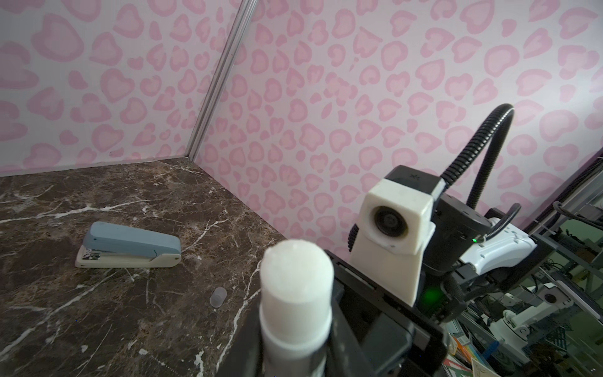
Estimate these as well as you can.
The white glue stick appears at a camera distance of 2.6 inches.
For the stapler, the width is 2.7 inches.
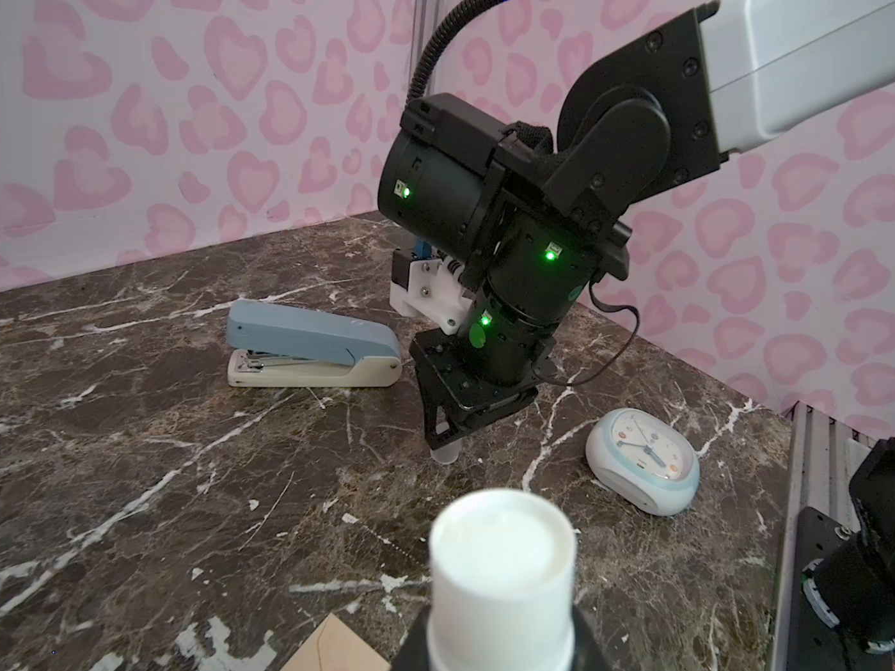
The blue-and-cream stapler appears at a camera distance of 14.9 inches.
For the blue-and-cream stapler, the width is 2.6 inches.
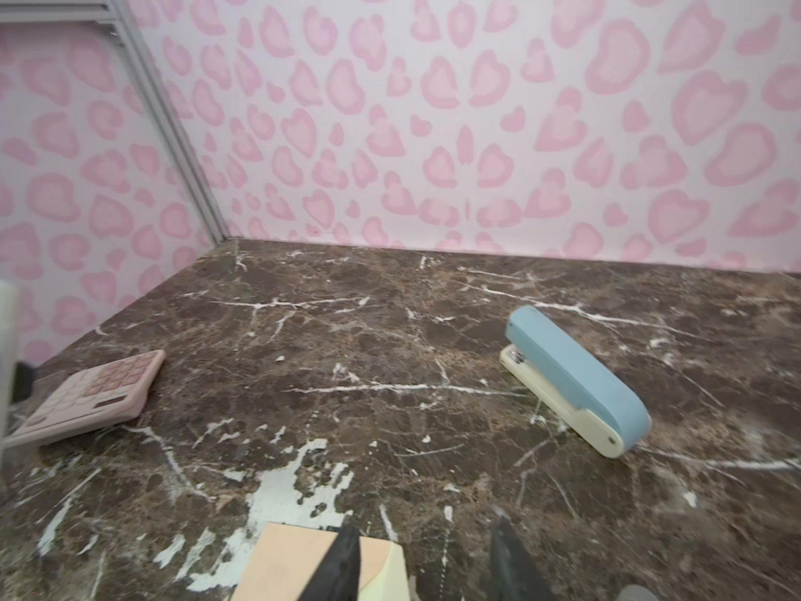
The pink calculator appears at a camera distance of 16.0 inches.
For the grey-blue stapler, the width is 2.5 inches.
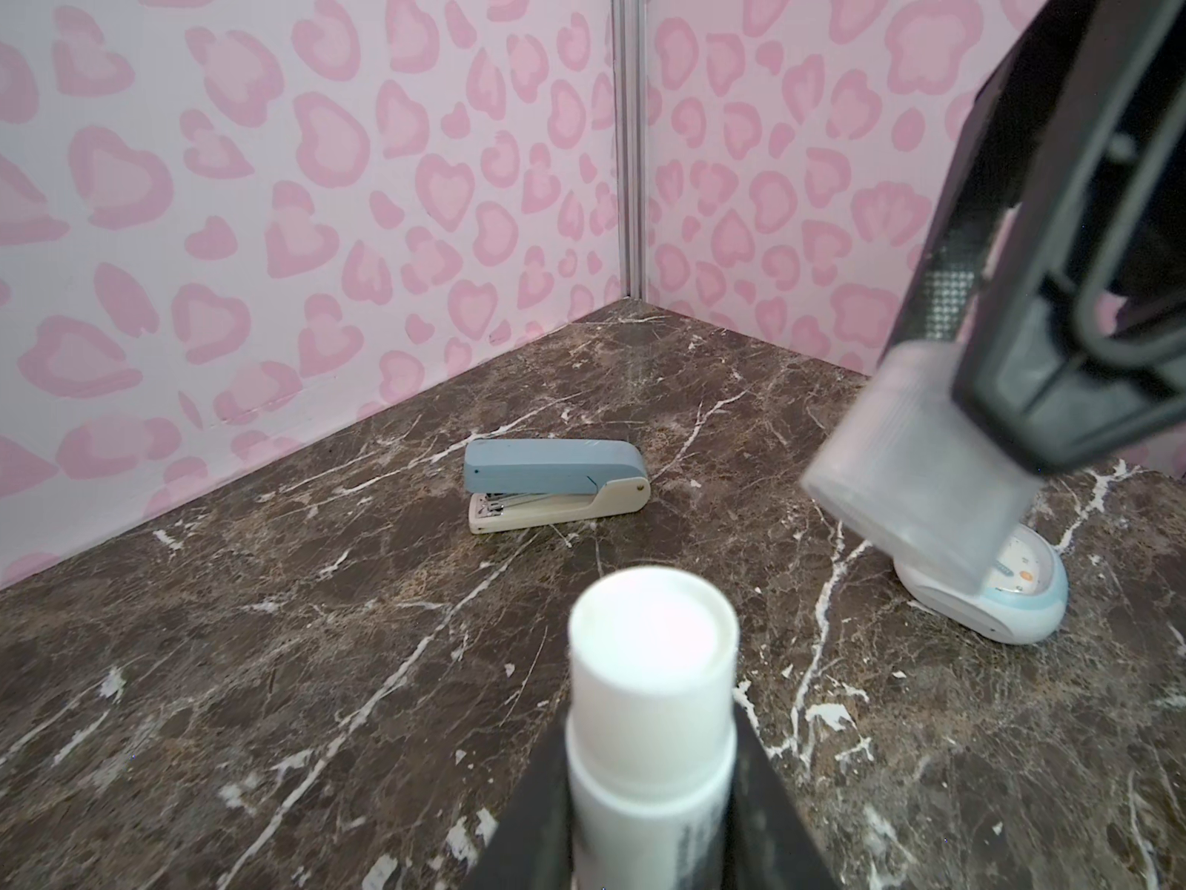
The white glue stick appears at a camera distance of 2.6 inches.
